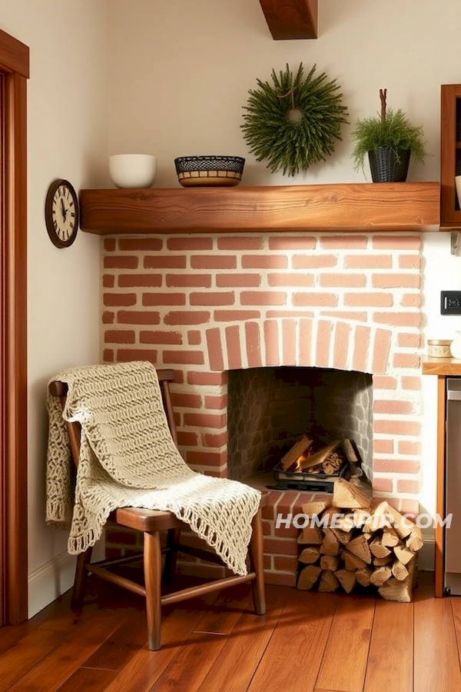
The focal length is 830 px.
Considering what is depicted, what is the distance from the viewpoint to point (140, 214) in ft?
10.4

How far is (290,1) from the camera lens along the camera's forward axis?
2.91 meters

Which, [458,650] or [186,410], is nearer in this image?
[458,650]

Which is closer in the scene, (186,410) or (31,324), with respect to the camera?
(31,324)

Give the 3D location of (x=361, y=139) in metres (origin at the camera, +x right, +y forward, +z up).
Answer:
(0.49, 3.12, 0.78)

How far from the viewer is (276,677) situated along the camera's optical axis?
2.43 metres

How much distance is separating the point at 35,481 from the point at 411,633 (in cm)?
138

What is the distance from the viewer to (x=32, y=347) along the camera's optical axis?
2.85 metres

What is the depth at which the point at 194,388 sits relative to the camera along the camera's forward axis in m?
3.37

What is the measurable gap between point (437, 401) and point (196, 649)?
1244 mm

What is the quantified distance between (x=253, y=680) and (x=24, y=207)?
1.64 m

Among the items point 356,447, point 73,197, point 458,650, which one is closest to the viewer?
point 458,650

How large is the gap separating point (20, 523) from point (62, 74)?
1.62m

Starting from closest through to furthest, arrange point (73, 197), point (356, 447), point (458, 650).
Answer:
point (458, 650) < point (73, 197) < point (356, 447)

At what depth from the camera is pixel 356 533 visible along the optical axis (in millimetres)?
3117

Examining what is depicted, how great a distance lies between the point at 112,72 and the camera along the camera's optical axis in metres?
3.47

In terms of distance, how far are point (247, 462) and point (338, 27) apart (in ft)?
6.19

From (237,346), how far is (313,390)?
77 centimetres

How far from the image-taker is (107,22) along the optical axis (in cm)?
346

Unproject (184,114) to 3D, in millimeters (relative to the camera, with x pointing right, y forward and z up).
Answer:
(-189, 3420, 956)

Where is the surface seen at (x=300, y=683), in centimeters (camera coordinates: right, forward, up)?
(20, 239, -98)

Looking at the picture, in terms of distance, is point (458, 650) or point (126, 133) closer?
point (458, 650)

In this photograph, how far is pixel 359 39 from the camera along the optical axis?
128 inches
